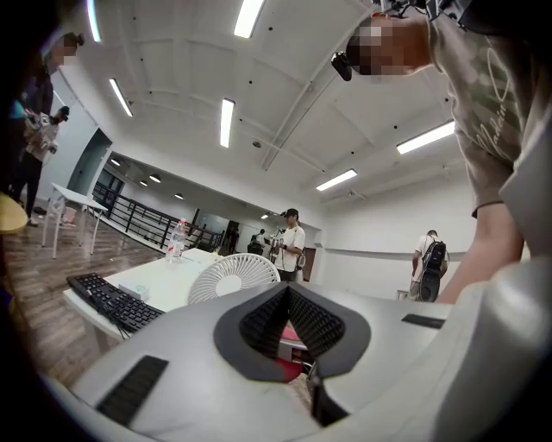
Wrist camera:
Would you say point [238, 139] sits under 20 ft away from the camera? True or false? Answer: True.
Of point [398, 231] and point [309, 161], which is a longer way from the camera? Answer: Point [309, 161].
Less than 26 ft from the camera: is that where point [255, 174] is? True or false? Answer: True.
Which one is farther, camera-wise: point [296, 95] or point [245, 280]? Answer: Point [296, 95].
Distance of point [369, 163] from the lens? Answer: 8.2 ft.
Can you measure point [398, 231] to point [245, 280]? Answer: 10.7 ft.
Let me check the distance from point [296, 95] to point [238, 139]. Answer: 6.3 ft.
